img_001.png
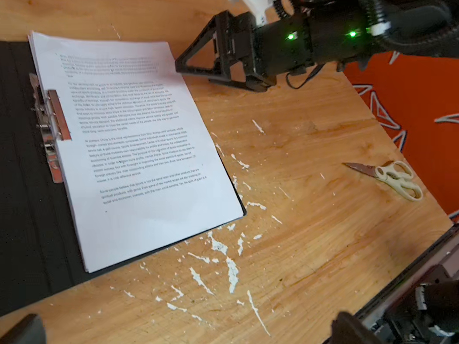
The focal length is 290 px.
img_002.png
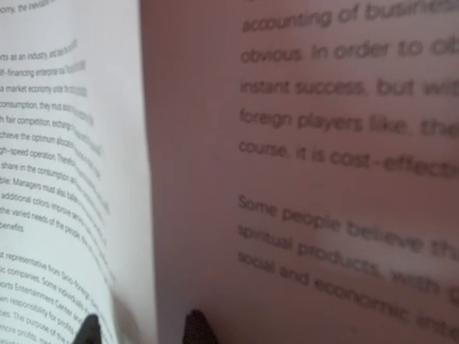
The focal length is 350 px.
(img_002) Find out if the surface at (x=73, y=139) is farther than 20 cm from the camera No.
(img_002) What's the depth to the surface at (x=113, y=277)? It's 11.0 cm away.
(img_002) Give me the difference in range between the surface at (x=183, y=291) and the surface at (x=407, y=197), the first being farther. The gap is 2.6 cm.
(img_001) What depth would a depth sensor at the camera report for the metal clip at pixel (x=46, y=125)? It's about 31.8 cm away.
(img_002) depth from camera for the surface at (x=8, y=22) 12.3 cm from the camera.
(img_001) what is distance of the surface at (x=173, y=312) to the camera Roughly 31.1 cm.
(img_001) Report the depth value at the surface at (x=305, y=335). Somewhere near 38.3 cm.
